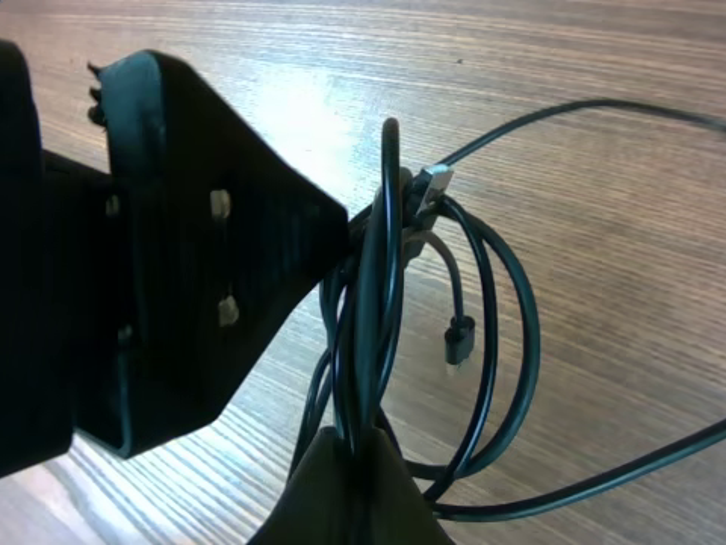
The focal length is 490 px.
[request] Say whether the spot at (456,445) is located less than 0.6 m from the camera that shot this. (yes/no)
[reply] yes
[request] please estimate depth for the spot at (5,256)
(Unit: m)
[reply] 0.068 m
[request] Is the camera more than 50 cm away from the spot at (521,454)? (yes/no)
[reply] no
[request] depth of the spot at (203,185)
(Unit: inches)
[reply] 3.4 in
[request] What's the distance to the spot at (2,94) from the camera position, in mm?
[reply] 68 mm
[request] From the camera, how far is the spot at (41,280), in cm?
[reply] 7.3 cm
